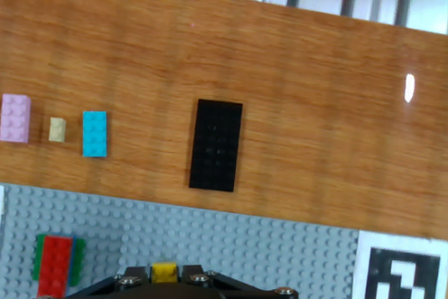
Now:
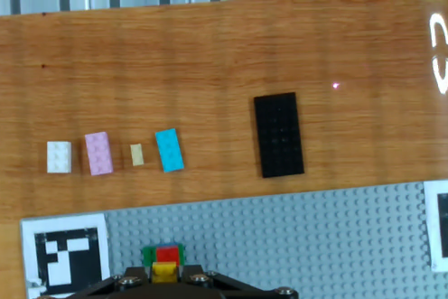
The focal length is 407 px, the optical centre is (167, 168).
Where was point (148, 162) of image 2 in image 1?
[69, 141]
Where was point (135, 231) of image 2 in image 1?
[35, 214]
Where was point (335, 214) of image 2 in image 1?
[256, 244]
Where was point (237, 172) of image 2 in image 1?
[162, 175]
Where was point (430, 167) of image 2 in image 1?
[369, 217]
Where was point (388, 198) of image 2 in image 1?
[318, 239]
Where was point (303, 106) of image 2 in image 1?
[248, 121]
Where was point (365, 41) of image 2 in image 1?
[329, 67]
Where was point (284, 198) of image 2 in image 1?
[205, 214]
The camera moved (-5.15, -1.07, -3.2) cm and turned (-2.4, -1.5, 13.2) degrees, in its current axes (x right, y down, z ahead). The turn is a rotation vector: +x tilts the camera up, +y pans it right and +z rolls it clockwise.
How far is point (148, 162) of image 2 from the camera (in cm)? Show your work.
Same point in image 1: (69, 141)
Lens distortion: small
Without the rotation = (69, 141) rotated by (2.4, 1.5, -13.2) degrees = (74, 146)
Shift in x = 74 − 148 = -74 px
Pixels from centre = 74 − 167 = -93 px
Depth = (focal length × move right − pixels from centre × move ahead) / shift = (407 × (-5.15) − (-93) × (-3.2)) / (-74) = (-2096.05 − 297.6) / (-74) = -2393.65 / (-74) = 32.3 cm
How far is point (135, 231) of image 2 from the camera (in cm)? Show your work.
Same point in image 1: (35, 214)
Lens distortion: small
Without the rotation = (35, 214) rotated by (2.4, 1.5, -13.2) degrees = (59, 224)
Shift in x = 59 − 135 = -76 px
Pixels from centre = 59 − 167 = -108 px
Depth = (focal length × move right − pixels from centre × move ahead) / shift = (407 × (-5.15) − (-108) × (-3.2)) / (-76) = (-2096.05 − 345.6) / (-76) = -2441.65 / (-76) = 32.1 cm
